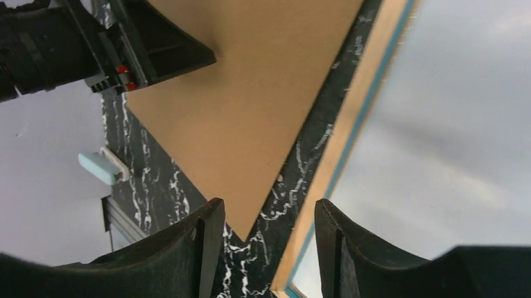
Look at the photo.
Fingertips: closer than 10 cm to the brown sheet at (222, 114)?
Nope.
